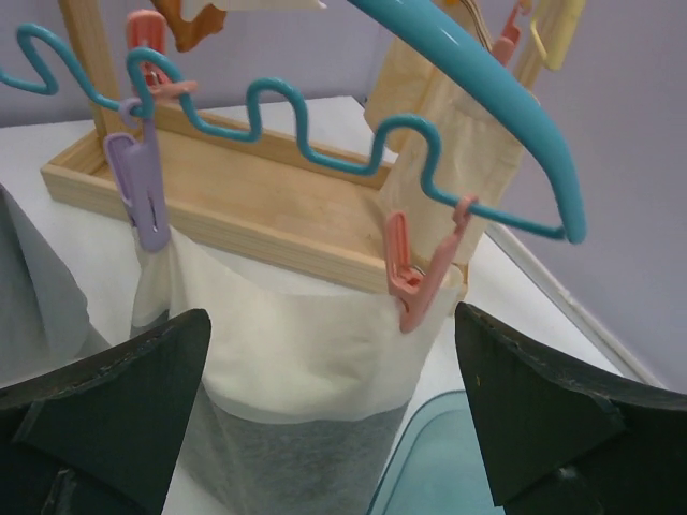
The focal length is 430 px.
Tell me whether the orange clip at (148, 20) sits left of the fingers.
Yes
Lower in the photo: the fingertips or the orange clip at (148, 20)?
The fingertips are lower in the photo.
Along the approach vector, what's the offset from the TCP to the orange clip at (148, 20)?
4.0 inches from the fingertips.
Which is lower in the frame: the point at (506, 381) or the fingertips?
In the frame, the point at (506, 381) appears lower than the fingertips.
